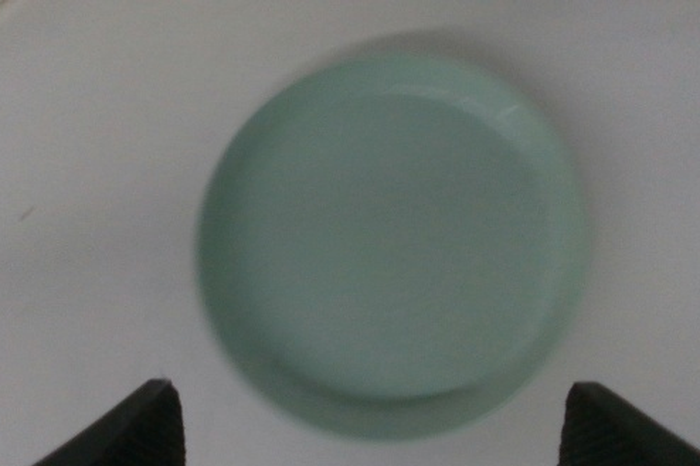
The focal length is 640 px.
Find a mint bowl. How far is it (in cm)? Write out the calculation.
Pixel: (393, 244)
Endpoints: (232, 359), (556, 131)
Size in the image = √((556 - 232)² + (359 - 131)²) = 396 px
Actual size ≈ 19.6 cm
Distance from the camera = focal length × actual size / size in the image = 640 × 19.6 / 396 = 31.7 cm
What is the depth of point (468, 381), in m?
0.301
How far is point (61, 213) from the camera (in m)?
0.341
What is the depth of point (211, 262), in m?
0.323
